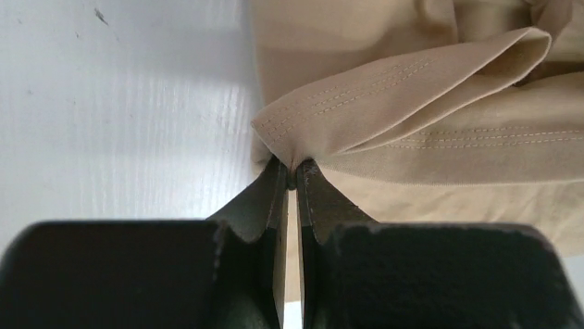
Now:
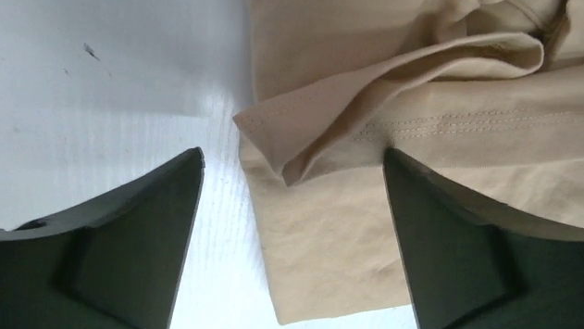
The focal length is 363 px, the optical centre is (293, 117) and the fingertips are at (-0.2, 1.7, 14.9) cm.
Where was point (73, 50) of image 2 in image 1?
[84, 15]
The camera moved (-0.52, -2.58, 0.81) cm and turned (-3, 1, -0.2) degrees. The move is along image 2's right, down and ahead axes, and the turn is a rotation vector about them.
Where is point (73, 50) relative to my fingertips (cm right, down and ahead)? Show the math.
Match in image 1: (84, 15)
Lens distortion: small
With the camera's turn undone = (84, 15) rotated by (3, -1, 0.2) degrees = (72, -8)
Shift in y = -8 - 50 = -58 px
Pixels from centre = -8 - 117 = -125 px
Depth = (focal length · move down - pixels from centre · move ahead) / shift = (363 · (-2.58) - (-125) · 0.81) / (-58) = (-936.54 - (-101.25)) / (-58) = -835.29 / (-58) = 14.4 cm
Right of the camera = (x - centre x) · depth / focal length = (73 - 293) · 14.4 / 363 = -8.7 cm
Down from the camera = (y - centre y) · depth / focal length = (50 - 117) · 14.4 / 363 = -2.7 cm
From the fingertips = (right, down, depth) - fingertips = (-8.7, -2.7, 14.4) - (-0.2, 1.7, 14.9) = (-8.5, -4.4, -0.5) cm
Would the fingertips close on that exact spot? no
